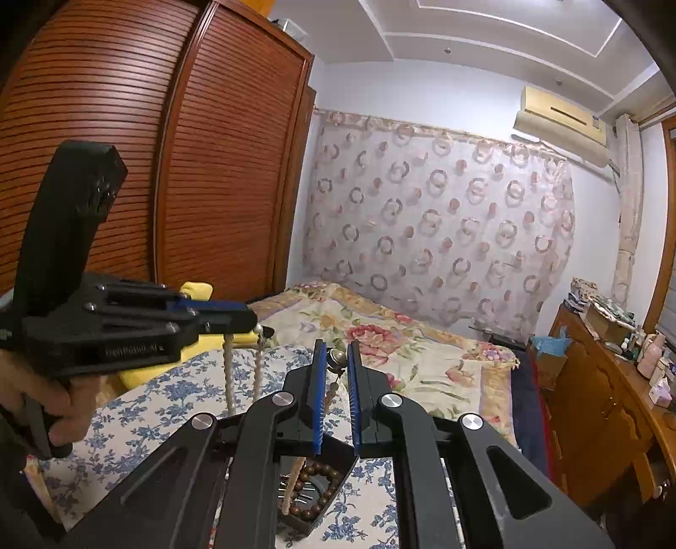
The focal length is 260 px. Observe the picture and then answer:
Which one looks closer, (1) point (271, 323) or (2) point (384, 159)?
(1) point (271, 323)

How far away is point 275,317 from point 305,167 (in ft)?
5.222

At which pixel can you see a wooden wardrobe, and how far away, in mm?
(169, 169), 692 mm

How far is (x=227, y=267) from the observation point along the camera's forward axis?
3.724 feet

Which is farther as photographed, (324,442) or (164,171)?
(164,171)

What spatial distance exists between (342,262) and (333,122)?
4.239ft

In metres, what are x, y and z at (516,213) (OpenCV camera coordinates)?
(1.360, -0.540, 1.570)

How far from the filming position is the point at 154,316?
0.345ft

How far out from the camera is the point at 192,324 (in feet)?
0.409

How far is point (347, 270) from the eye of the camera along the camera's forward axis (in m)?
2.305

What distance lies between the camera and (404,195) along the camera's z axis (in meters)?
1.944

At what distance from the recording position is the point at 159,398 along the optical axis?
34.1 cm

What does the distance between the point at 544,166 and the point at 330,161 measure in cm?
182.3

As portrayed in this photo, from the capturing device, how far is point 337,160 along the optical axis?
6.854 feet

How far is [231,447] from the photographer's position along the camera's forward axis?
63 millimetres

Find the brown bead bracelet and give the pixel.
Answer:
(314, 490)

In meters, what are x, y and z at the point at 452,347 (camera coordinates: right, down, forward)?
(0.586, 0.318, 1.200)

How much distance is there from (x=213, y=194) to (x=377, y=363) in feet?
3.132

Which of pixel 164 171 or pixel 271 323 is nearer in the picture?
pixel 164 171
